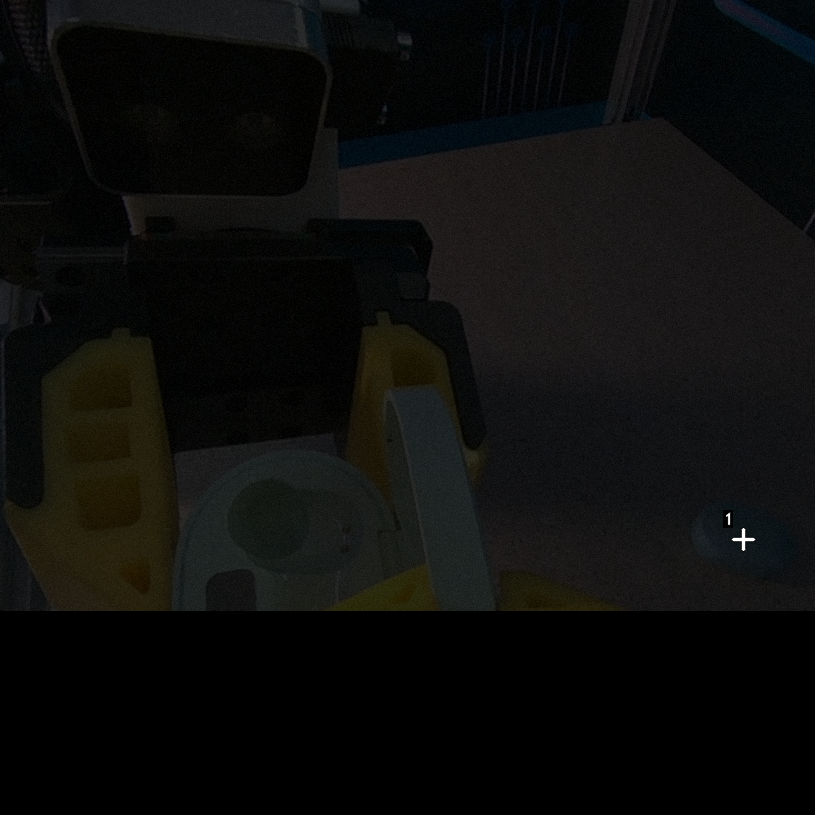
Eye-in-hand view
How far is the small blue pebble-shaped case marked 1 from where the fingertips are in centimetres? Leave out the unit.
33.4
